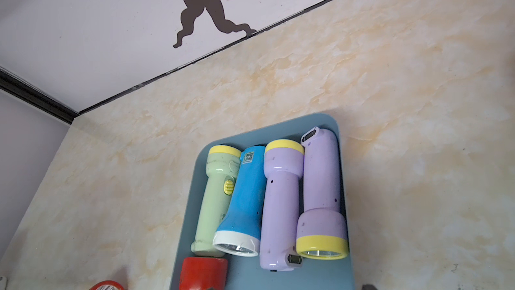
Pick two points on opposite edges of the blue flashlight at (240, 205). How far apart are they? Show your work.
Real size ≈ 11.6 cm
Edge pixels: (235, 254), (246, 148)
Size in pixels = sqrt((246 - 235)^2 + (254 - 148)^2) = 107 px
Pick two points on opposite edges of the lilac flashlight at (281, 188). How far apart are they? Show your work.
Real size ≈ 12.1 cm
Edge pixels: (280, 270), (283, 139)
Size in pixels = sqrt((283 - 280)^2 + (270 - 139)^2) = 131 px
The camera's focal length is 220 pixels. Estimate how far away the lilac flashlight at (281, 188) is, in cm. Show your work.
Distance = focal length * real size / size in pixels = 220 * 12.1 / 131 = 20.3 cm
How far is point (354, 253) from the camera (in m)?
0.207
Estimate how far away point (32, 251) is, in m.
0.455
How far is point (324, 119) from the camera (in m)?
0.233
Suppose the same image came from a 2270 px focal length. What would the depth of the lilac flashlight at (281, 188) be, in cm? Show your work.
Distance = focal length * real size / size in pixels = 2270 * 12.1 / 131 = 209.7 cm
